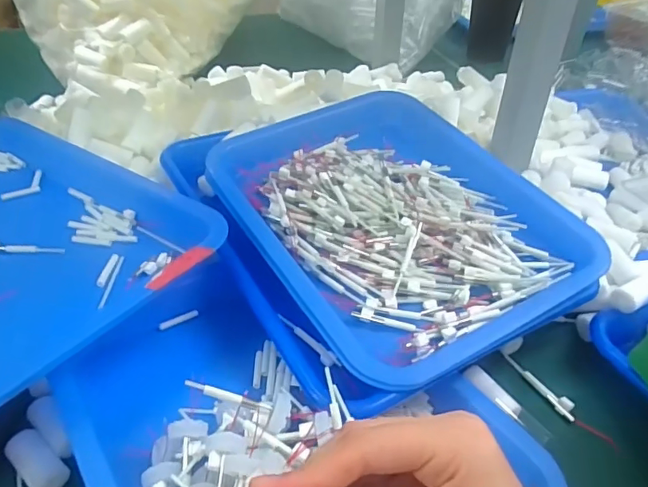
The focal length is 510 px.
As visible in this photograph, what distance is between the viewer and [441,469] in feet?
0.60

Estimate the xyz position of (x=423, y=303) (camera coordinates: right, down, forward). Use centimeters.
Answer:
(7.1, 4.3, 36.3)

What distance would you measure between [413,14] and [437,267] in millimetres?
550

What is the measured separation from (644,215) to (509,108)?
0.540 feet

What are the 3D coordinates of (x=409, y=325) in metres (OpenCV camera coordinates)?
(0.059, 0.056, 0.347)

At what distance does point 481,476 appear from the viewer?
18.5 cm

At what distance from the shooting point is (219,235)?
1.205 ft

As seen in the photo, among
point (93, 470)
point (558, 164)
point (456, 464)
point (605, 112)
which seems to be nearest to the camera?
point (456, 464)

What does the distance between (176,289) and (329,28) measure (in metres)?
0.63

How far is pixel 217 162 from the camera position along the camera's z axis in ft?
1.45

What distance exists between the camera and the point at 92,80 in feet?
2.16

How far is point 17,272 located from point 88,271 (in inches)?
1.91

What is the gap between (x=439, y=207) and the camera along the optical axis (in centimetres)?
40.0

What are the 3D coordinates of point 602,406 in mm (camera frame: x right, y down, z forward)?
(196, 115, 358)

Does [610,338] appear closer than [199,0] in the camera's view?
Yes

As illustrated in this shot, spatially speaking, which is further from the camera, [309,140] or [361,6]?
[361,6]

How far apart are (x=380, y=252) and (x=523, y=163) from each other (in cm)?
20.4

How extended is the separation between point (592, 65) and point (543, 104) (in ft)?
1.46

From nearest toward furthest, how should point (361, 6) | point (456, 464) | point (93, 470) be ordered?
point (456, 464)
point (93, 470)
point (361, 6)

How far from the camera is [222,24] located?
0.75m

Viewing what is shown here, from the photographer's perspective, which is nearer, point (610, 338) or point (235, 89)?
point (610, 338)

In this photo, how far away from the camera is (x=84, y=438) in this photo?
0.27 m

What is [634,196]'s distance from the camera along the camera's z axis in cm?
50.5
